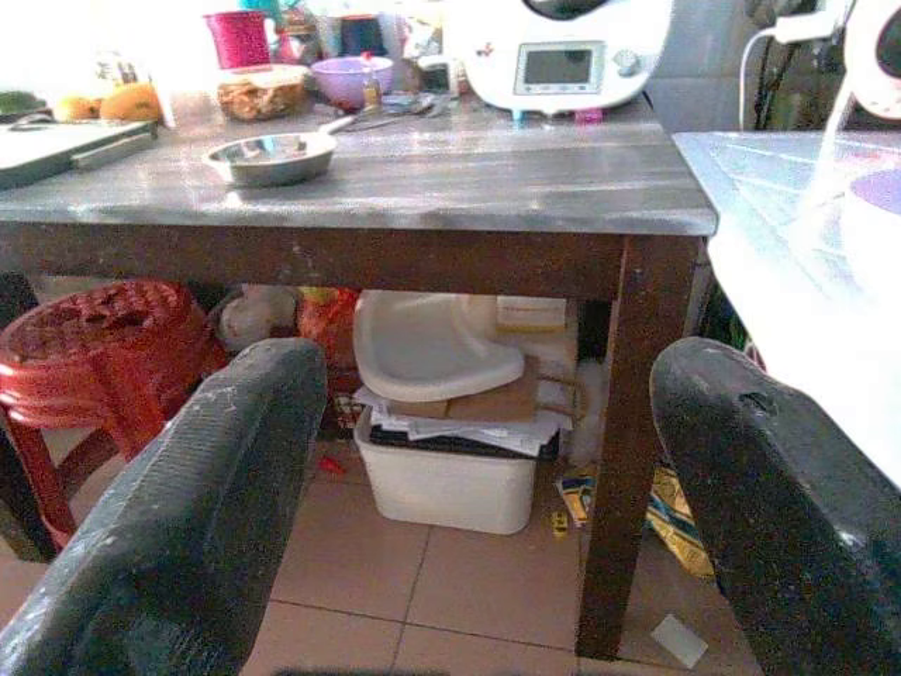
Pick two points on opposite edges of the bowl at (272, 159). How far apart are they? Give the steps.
Real size ≈ 12.4 cm
Opposite edges: (209, 165), (331, 155)
Size in pixels = √((331 - 209)² + (165 - 155)²) = 122 px
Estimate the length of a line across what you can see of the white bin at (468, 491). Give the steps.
Real size ≈ 31.3 cm
Opposite edges: (363, 458), (530, 511)
Size in pixels = √((530 - 363)² + (511 - 458)²) = 175 px
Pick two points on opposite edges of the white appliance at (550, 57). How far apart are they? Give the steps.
Real size ≈ 27.5 cm
Opposite edges: (458, 57), (659, 57)
Size in pixels = 659 - 458 = 201 px
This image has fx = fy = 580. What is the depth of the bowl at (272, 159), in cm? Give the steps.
Depth = focal length × real size / size in pixels = 580 × 12.4 / 122 = 59.0 cm
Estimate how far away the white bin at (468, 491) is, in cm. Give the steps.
Depth = focal length × real size / size in pixels = 580 × 31.3 / 175 = 103.7 cm
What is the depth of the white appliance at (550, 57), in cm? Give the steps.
Depth = focal length × real size / size in pixels = 580 × 27.5 / 201 = 79.4 cm
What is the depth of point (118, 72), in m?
1.059
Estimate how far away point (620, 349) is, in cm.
55.0
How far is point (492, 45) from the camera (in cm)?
81.1
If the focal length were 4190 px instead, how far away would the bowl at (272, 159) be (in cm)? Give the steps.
Depth = focal length × real size / size in pixels = 4190 × 12.4 / 122 = 425.9 cm
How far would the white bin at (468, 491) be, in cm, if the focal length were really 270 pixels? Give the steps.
Depth = focal length × real size / size in pixels = 270 × 31.3 / 175 = 48.3 cm
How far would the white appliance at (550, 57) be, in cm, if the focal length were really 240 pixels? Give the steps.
Depth = focal length × real size / size in pixels = 240 × 27.5 / 201 = 32.8 cm
